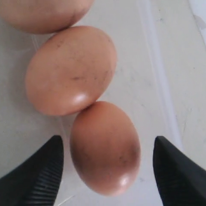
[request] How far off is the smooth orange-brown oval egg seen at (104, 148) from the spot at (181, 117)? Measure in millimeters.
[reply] 139 millimeters
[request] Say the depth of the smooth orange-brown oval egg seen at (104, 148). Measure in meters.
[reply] 0.108 meters
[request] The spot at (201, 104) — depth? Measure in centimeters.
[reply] 24.4 centimeters
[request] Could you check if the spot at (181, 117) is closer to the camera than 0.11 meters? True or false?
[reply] False
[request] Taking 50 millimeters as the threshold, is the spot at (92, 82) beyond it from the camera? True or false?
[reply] True
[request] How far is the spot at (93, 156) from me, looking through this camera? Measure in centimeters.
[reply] 10.9 centimeters
